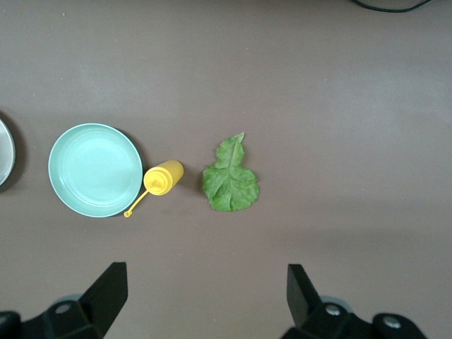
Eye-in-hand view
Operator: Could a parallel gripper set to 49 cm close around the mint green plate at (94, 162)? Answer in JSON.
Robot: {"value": true}
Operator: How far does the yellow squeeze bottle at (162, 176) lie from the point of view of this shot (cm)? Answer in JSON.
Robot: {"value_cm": 43.7}
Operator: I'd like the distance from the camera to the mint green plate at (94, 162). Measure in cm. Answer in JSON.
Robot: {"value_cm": 58.3}
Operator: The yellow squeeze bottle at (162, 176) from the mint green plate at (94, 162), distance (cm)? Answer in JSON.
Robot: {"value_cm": 23.4}
